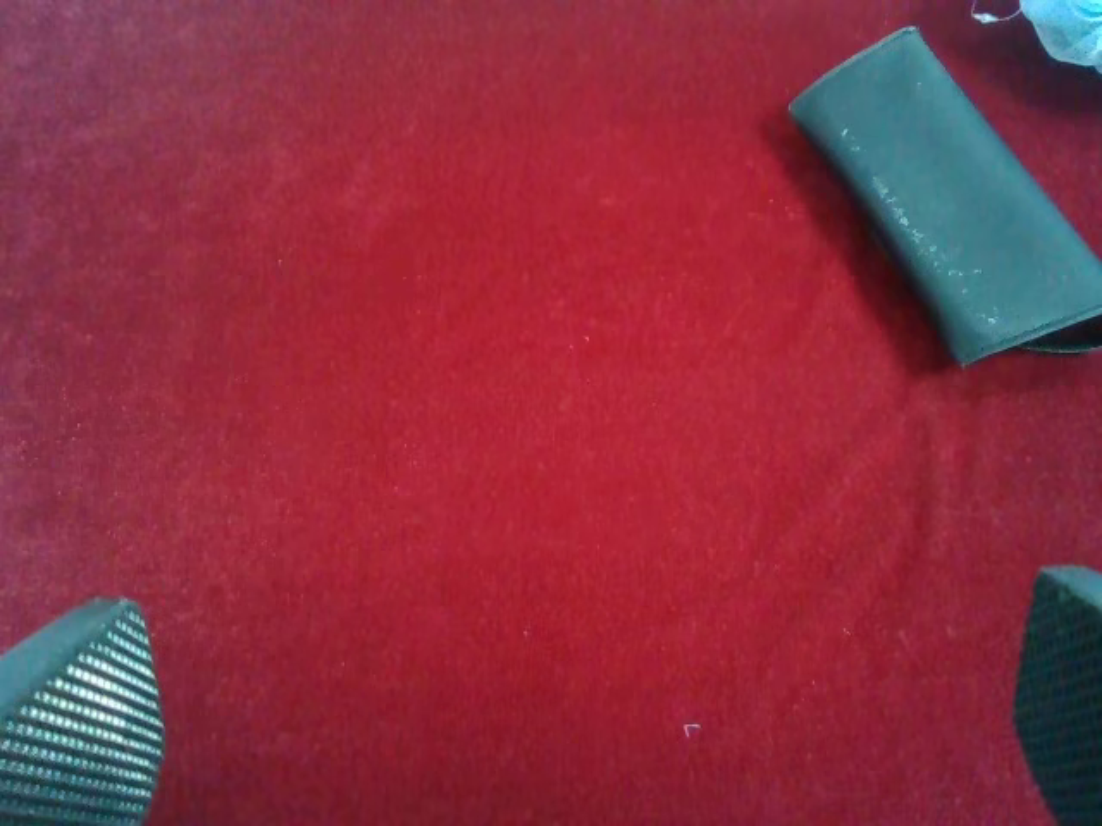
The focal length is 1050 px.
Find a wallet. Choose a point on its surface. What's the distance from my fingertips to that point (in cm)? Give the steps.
Where the fingertips would meet: at (588, 659), depth ≈ 12.0 cm
Wallet: at (1001, 267), depth ≈ 42.1 cm
Forward = object depth − fingertip depth = 42.1 − 12.0 = 30.1 cm
Right of the fingertips ≈ 17.3 cm
Down from the fingertips ≈ -8.7 cm
Distance = √(forward² + right² + down²) = √(30.1² + 17.3² + (-8.7)²) = 35.8 cm
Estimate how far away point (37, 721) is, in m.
0.103
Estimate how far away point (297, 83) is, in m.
0.533
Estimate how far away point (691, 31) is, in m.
0.556
